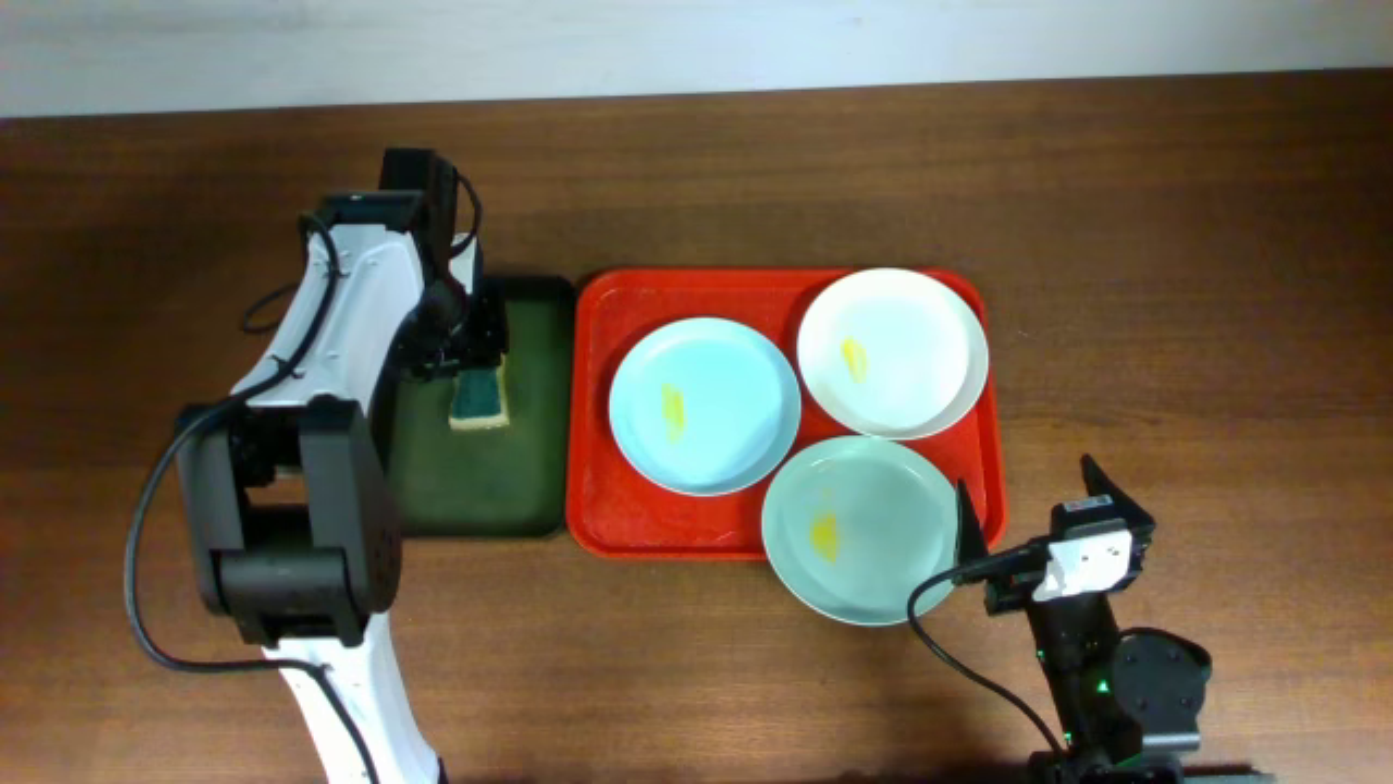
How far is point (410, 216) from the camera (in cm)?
65.7
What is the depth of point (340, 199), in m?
0.677
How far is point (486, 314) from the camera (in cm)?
84.4
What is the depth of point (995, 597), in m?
0.712
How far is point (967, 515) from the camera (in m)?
0.738
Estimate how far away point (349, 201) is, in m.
0.674
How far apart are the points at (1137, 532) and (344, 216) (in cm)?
59.5
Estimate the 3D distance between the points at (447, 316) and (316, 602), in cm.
30.9
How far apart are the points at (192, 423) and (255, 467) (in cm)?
5.3
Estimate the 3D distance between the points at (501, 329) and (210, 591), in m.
0.364
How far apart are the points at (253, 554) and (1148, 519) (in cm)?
58.4
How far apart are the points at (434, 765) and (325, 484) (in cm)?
27.8
